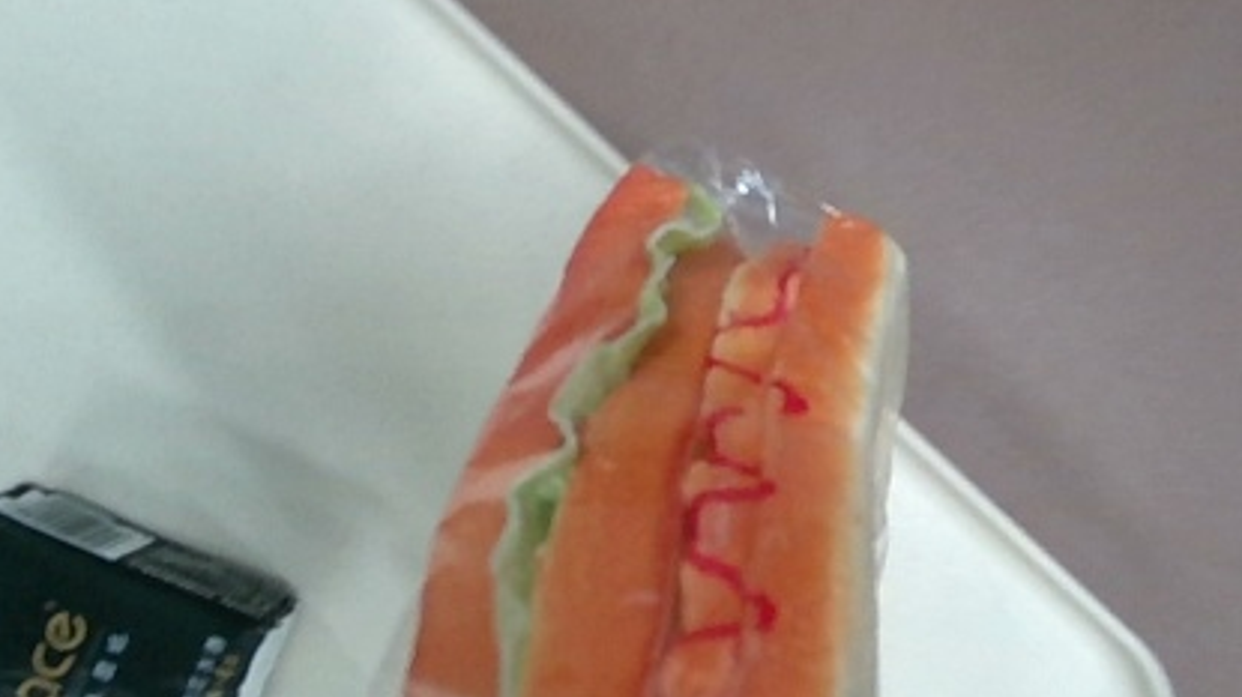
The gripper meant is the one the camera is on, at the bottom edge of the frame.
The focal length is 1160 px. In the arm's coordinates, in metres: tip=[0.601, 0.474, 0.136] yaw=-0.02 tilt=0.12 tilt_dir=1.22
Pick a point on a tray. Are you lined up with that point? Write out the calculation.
Tray: pixel (184, 219)
Going straight down, the gripper lands at: (680, 675)
Error right in the picture ≈ -0.127 m
Error up in the picture ≈ 0.068 m
Picture right, in the arm's axes = (cos(yaw), sin(yaw)) = (cos(-0.02), sin(-0.02)) = (1.000, -0.020)
Picture up, in the arm's axes = (-sin(yaw), cos(yaw)) = (0.020, 1.000)
Move = error right · picture right + error up · picture up = -0.127 · (1.000, -0.020) + 0.068 · (0.020, 1.000) = (-0.126, 0.071) m
Goal = tip + move = (0.601, 0.474) + (-0.126, 0.071) = (0.475, 0.545) m
Length of the move = √((-0.126)² + 0.071²) = 0.145 m
Lined up (within 0.02 m)? 0.145 ≥ 0.02, so no
